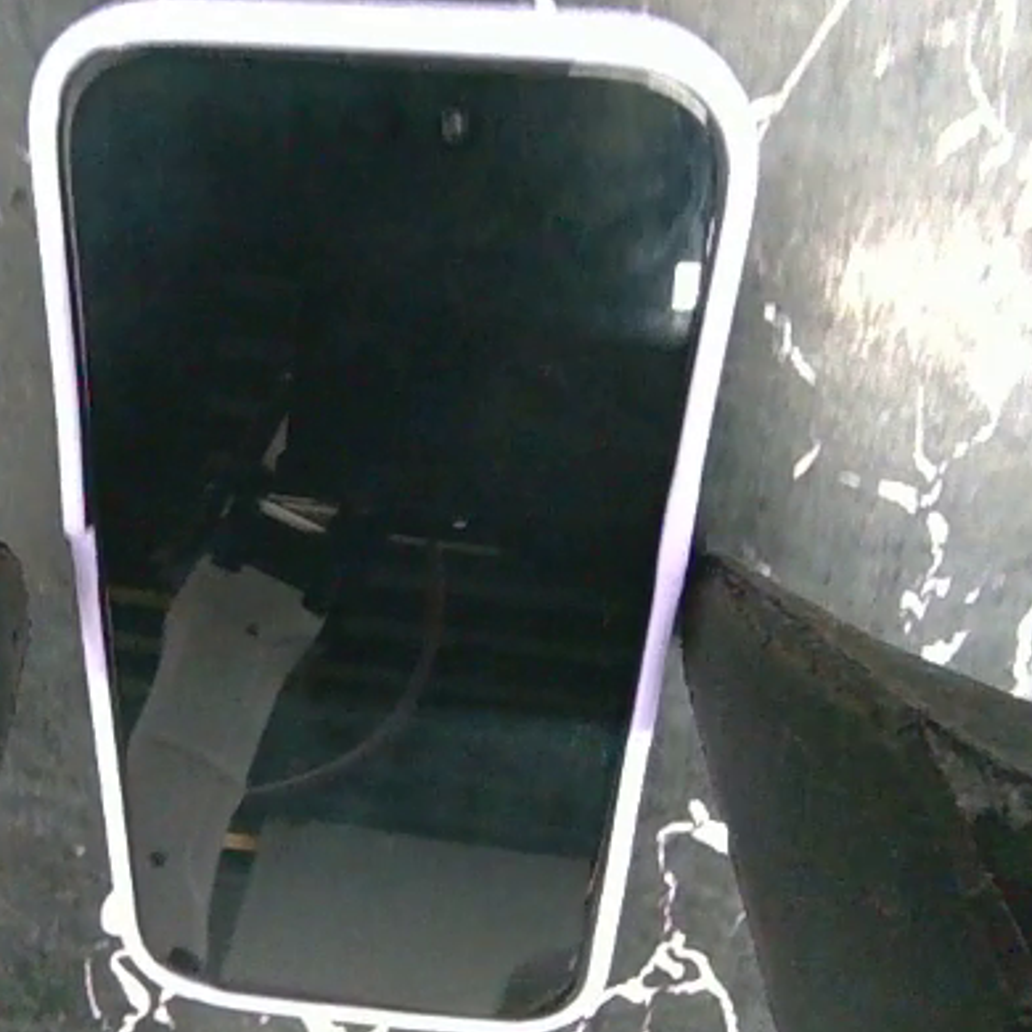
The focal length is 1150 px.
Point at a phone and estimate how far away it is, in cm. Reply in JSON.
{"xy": [400, 205], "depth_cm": 12.3}
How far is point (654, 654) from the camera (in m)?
0.15
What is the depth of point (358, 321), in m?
0.13
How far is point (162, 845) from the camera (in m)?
0.17
